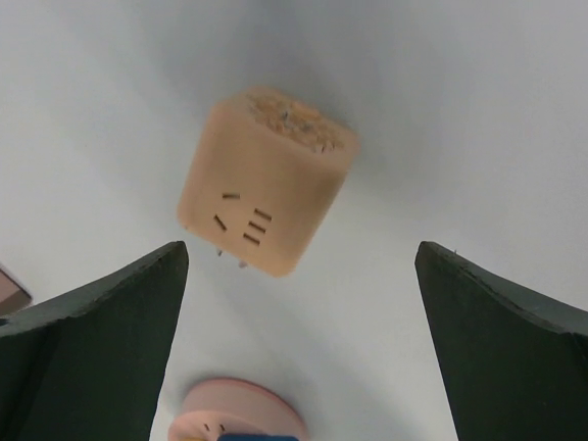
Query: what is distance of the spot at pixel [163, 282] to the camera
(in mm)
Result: 124 mm
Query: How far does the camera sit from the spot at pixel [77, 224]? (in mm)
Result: 262 mm
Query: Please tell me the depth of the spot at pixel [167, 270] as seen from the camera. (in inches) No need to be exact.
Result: 5 in
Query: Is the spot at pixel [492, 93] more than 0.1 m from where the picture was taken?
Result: yep
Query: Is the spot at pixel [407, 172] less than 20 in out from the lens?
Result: yep
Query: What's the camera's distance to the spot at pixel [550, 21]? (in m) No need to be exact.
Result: 0.15 m
